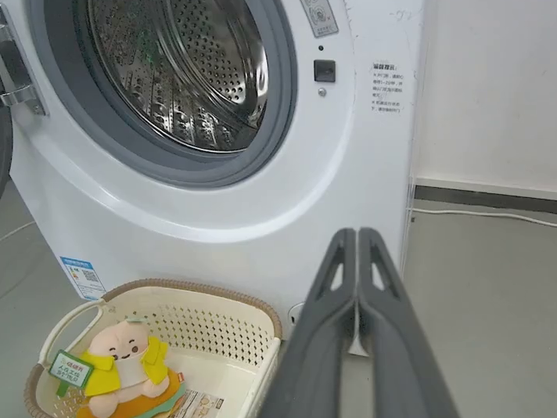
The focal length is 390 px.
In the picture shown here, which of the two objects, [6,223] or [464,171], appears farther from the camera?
[6,223]

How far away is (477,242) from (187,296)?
0.64m

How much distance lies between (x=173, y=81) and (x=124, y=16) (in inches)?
3.75

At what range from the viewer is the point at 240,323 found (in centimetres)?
61.9

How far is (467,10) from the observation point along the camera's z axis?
2.369ft

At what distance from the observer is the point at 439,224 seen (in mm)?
911

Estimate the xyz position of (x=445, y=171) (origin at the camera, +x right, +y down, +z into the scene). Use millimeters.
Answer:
(420, -98, 920)

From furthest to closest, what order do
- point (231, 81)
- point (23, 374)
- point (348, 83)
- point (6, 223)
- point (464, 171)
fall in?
1. point (6, 223)
2. point (464, 171)
3. point (23, 374)
4. point (231, 81)
5. point (348, 83)

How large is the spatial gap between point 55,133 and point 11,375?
1.455 feet

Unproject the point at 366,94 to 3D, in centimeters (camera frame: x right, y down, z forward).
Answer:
(8.6, -11.3, 37.1)

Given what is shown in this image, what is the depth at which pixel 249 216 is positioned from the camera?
54.4 centimetres

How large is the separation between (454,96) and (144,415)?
2.746 feet

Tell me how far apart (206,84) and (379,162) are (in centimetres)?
26.6

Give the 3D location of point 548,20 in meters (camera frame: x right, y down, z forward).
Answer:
(0.524, -0.373, 0.672)

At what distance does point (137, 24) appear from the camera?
534mm

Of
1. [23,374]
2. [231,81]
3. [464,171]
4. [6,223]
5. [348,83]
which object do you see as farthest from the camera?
[6,223]

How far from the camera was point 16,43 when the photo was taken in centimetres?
52.6

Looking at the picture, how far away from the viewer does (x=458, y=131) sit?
33.69 inches

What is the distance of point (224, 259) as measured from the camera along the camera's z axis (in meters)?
0.59

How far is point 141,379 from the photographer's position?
56.5 cm

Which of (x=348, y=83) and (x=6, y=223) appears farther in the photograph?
(x=6, y=223)

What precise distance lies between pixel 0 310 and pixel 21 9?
635 millimetres
